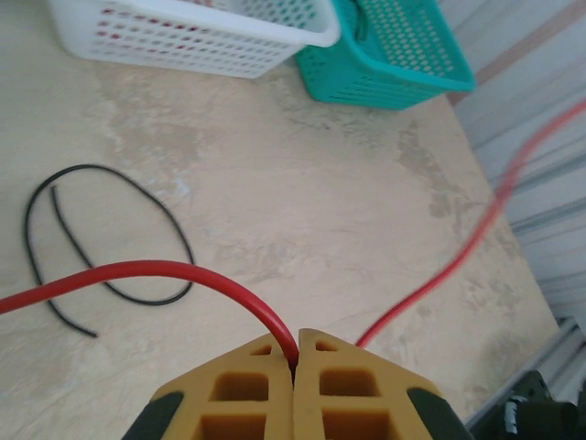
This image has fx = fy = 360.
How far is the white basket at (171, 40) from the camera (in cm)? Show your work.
True span ≈ 23.5 cm
Edges: (61, 38), (337, 38)
Apparent span = 337 - 61 = 276 px
Depth = focal length * true span / apparent span = 360 * 23.5 / 276 = 30.7 cm
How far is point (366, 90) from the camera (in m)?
0.44
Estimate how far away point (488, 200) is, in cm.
62.2
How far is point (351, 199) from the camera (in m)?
0.43
